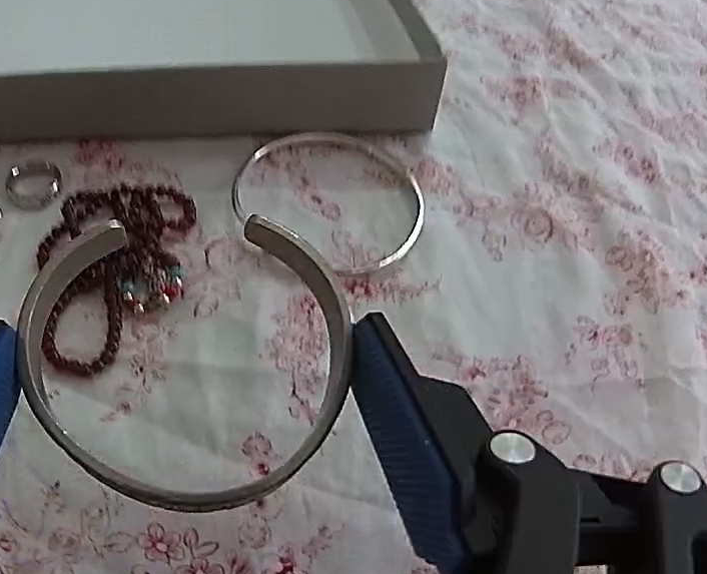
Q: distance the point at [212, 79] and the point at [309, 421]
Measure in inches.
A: 4.9 in
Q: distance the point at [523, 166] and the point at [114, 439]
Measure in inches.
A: 7.3 in
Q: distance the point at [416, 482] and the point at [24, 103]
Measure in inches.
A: 7.8 in
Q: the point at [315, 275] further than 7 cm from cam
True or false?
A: True
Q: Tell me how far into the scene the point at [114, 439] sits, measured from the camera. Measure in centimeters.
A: 15.3 cm
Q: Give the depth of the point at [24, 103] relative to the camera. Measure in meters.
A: 0.200 m
